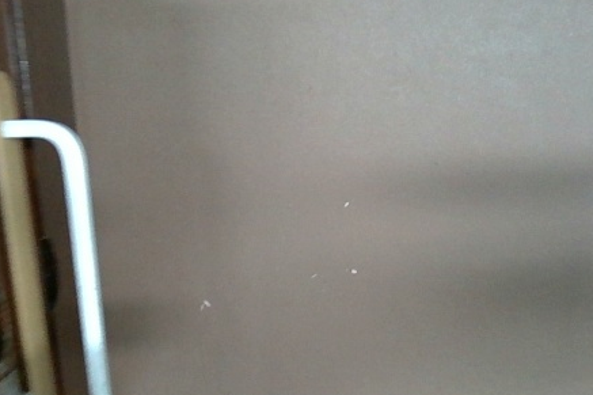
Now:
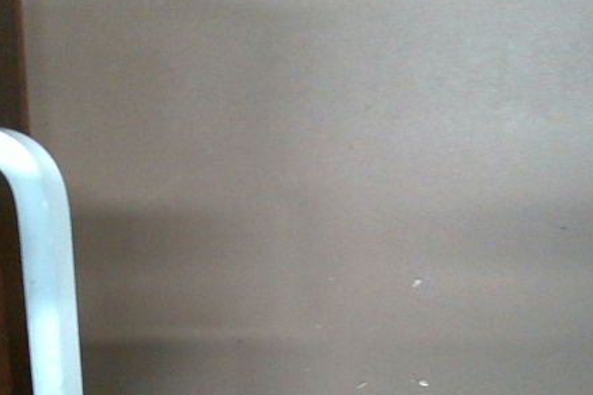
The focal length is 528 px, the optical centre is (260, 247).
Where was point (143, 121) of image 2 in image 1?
[155, 105]
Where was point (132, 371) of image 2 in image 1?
[150, 282]
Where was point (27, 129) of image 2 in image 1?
[70, 111]
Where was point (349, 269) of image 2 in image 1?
[298, 204]
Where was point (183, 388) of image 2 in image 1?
[187, 292]
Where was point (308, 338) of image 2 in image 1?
[272, 252]
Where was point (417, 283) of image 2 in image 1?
[342, 211]
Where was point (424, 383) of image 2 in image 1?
[348, 278]
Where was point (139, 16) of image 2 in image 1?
[151, 31]
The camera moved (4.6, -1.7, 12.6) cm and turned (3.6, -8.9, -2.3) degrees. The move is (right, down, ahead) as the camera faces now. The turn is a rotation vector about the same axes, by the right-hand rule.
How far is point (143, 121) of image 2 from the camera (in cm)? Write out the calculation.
Same point in image 1: (155, 105)
Lens distortion: small
With the camera's turn undone = (155, 105) rotated by (-3.6, 8.9, 2.3) degrees = (244, 140)
Disparity in x = 244 - 143 = 101 px
Pixels from centre = 244 - 260 = -16 px
Depth = (focal length * move right - pixels from centre * move ahead) / disparity = (528 * 4.6 - (-16) * 12.6) / 101 = (2428.8 - (-201.6)) / 101 = 2630.4 / 101 = 26.0 cm
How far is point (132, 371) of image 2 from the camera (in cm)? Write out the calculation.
Same point in image 1: (150, 282)
Lens distortion: small
With the camera's turn undone = (150, 282) rotated by (-3.6, 8.9, 2.3) degrees = (231, 312)
Disparity in x = 231 - 132 = 99 px
Pixels from centre = 231 - 260 = -29 px
Depth = (focal length * move right - pixels from centre * move ahead) / disparity = (528 * 4.6 - (-29) * 12.6) / 99 = (2428.8 - (-365.4)) / 99 = 2794.2 / 99 = 28.2 cm
